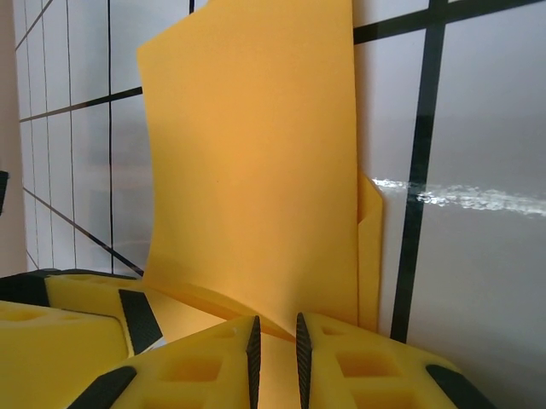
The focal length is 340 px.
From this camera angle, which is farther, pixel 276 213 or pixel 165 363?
pixel 276 213

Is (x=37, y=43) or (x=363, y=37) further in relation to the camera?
(x=37, y=43)

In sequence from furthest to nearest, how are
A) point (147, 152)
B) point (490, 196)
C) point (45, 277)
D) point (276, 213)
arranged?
point (147, 152), point (45, 277), point (276, 213), point (490, 196)

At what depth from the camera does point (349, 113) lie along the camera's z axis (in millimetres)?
82

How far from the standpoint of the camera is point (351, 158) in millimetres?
82

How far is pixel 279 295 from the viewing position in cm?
10.3

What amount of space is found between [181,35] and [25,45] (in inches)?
16.89

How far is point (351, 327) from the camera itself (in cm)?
7.9

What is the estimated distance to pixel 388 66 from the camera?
3.02 inches

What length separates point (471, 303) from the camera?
6.7 cm

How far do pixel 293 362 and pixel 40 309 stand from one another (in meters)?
0.083

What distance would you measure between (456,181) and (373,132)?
0.022 metres

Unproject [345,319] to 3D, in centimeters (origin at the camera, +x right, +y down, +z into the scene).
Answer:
(1.9, 2.9, 8.8)

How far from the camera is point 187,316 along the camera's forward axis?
13.1 centimetres

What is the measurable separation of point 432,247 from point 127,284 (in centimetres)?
13.2

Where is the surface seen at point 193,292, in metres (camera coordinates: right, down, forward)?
(-0.032, 0.034, 0.136)

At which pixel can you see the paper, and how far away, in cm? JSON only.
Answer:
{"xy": [257, 170], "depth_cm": 10.5}

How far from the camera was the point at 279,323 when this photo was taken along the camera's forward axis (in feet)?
0.343
